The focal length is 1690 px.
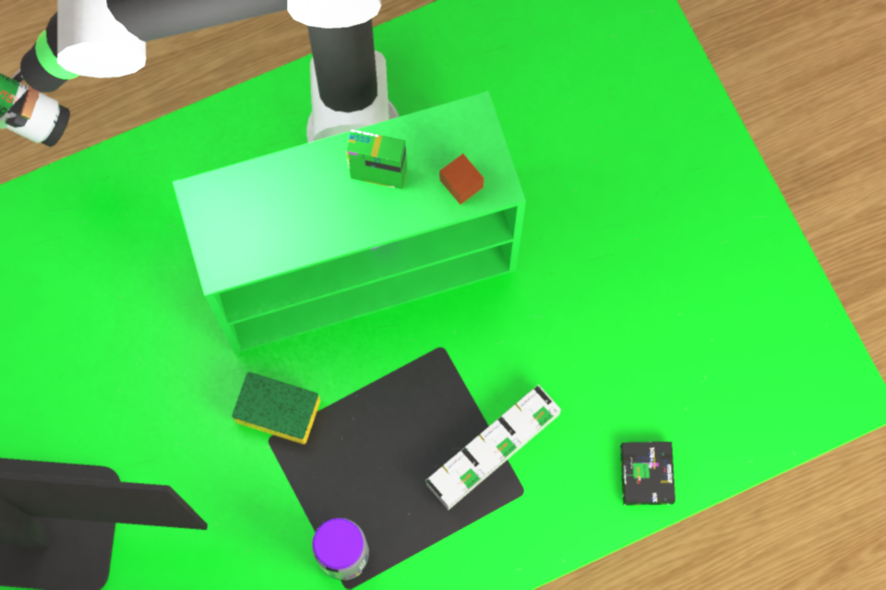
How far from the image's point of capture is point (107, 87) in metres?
3.387

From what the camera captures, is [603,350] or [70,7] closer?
[70,7]

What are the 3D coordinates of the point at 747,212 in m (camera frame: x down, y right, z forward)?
(-0.116, 0.429, 2.382)

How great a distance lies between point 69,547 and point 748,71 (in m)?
1.779

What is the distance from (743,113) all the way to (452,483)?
55.61 inches

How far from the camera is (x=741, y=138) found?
2412 millimetres

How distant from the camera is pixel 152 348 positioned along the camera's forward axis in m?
2.330

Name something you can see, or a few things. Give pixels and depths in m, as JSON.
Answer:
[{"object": "block", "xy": [461, 179], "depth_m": 2.037}, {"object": "box", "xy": [377, 159], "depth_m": 1.983}]

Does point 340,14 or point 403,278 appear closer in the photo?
point 340,14

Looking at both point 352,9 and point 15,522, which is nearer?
point 352,9

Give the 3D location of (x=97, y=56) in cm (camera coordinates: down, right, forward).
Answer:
(-27.8, -40.3, 197.0)

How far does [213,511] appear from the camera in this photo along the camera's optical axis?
7.447 ft

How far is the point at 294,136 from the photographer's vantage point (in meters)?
2.413

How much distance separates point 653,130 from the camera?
2.415 meters

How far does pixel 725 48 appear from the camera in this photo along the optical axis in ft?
11.180

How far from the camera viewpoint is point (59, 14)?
196.8 cm

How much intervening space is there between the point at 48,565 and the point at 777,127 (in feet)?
5.823

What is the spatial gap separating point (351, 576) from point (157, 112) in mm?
1441
